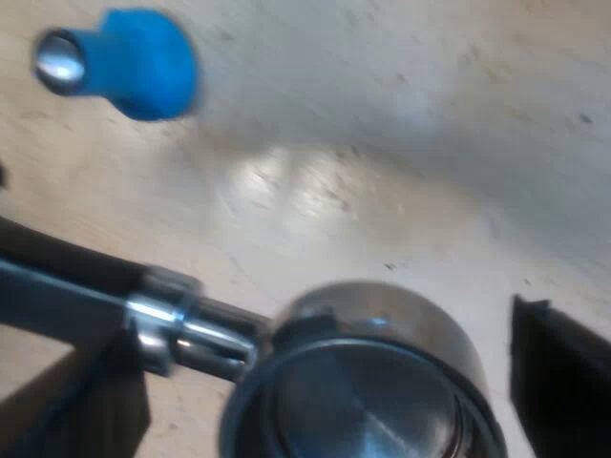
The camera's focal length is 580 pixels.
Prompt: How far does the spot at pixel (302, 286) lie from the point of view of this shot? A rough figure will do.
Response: The spot at pixel (302, 286) has a depth from the camera of 294 mm.

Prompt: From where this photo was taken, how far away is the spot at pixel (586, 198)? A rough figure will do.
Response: From the look of it, the spot at pixel (586, 198) is 248 mm from the camera.

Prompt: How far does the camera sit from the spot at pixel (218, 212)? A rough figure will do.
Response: The distance from the camera to the spot at pixel (218, 212) is 295 mm.

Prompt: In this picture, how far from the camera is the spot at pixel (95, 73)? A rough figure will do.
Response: Measured from the camera, the spot at pixel (95, 73) is 220 mm away.

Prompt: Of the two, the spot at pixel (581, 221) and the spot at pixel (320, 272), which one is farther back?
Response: Between the spot at pixel (320, 272) and the spot at pixel (581, 221), the one that lies farther from the camera is the spot at pixel (320, 272).

